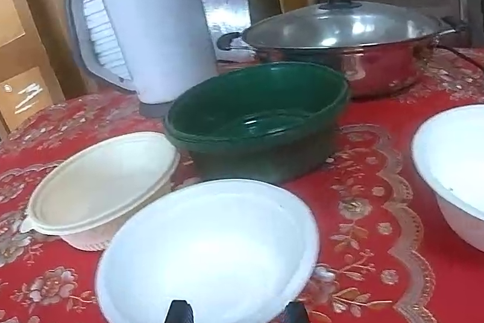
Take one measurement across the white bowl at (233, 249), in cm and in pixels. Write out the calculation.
True span ≈ 13.0 cm
Opposite edges: (96, 292), (318, 236)
Span in the image = √((318 − 96)² + (292 − 236)²) = 229 px
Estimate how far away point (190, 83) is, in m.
0.49
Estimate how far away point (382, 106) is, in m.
0.40
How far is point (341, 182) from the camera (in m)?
0.30
